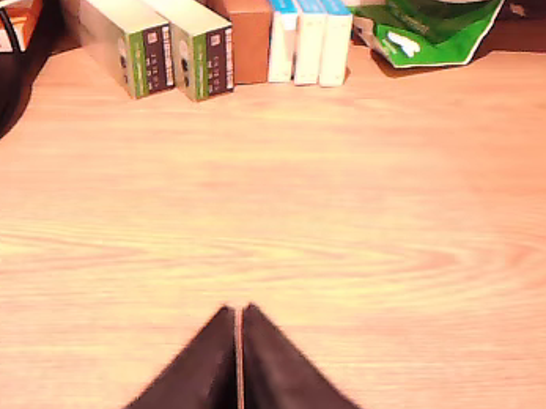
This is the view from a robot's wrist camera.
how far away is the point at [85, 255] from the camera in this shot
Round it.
35 centimeters.

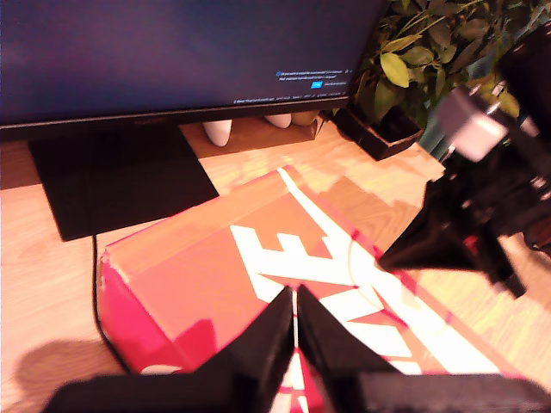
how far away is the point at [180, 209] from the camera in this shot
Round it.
47 centimeters.

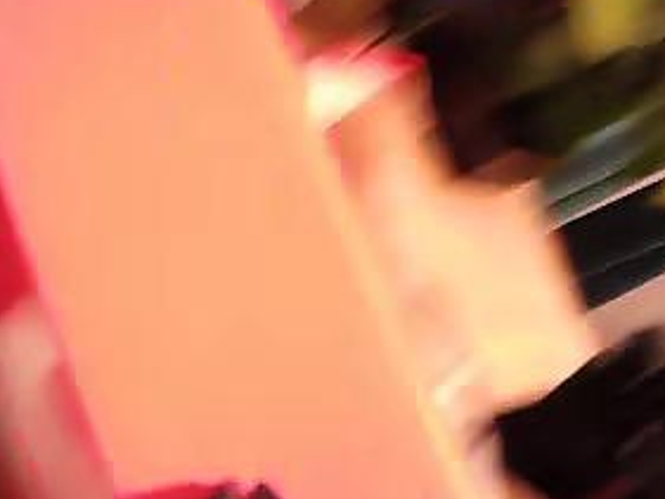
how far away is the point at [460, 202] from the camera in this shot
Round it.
75 centimeters.

